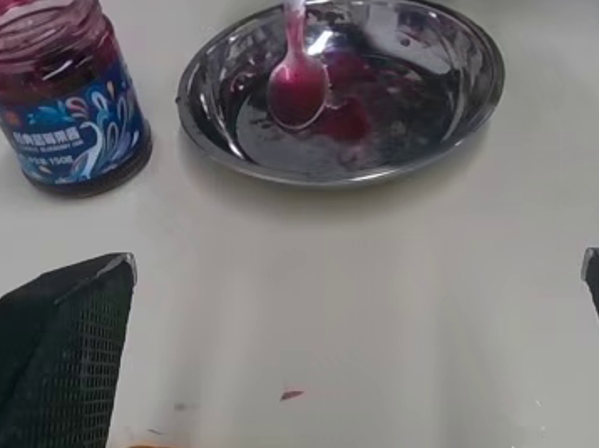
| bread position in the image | Not in frame |
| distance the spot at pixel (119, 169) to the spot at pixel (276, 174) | 74 mm |
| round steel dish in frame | Yes |
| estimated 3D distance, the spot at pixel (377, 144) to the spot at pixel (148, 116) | 114 mm |
